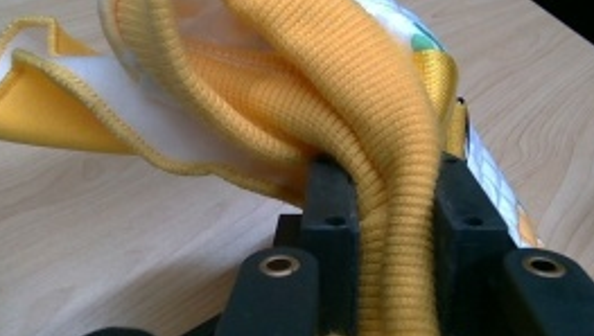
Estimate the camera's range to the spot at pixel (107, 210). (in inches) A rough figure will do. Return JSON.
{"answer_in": 10}

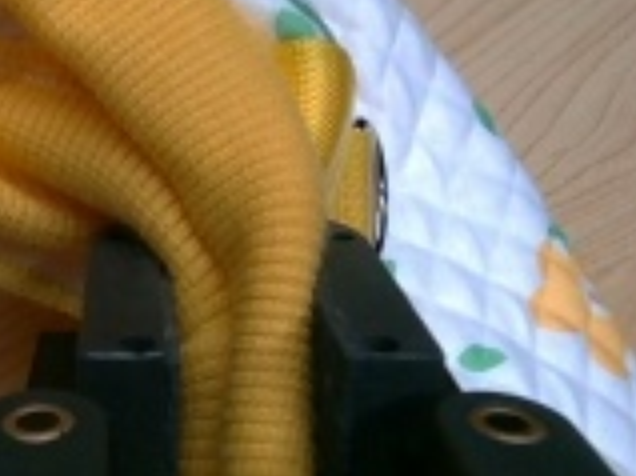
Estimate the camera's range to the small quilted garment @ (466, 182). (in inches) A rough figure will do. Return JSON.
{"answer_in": 6}

